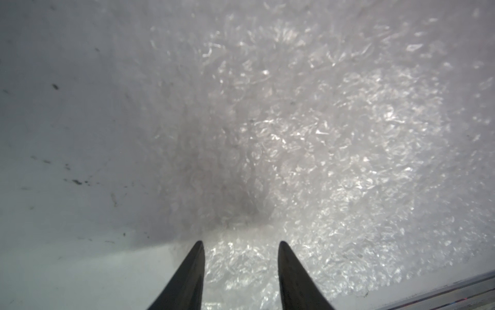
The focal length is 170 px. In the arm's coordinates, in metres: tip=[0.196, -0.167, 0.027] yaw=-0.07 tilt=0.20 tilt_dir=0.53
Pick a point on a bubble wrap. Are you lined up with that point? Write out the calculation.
Bubble wrap: pixel (322, 109)
Going straight down, the gripper lands at: (242, 233)
Offset right in the picture ≈ 0.041 m
Offset up in the picture ≈ 0.069 m
Picture right, in the arm's axes = (cos(yaw), sin(yaw)) = (cos(-0.07), sin(-0.07)) = (0.998, -0.070)
Picture up, in the arm's axes = (-sin(yaw), cos(yaw)) = (0.070, 0.998)
Move = offset right × picture right + offset up × picture up = 0.041 × (0.998, -0.070) + 0.069 × (0.070, 0.998) = (0.046, 0.066) m
New position = tip + move = (0.196, -0.167) + (0.046, 0.066) = (0.242, -0.101) m
Distance to move = √(0.046² + 0.066²) = 0.080 m
Lined up (within 0.02 m)? 0.080 ≥ 0.02, so no
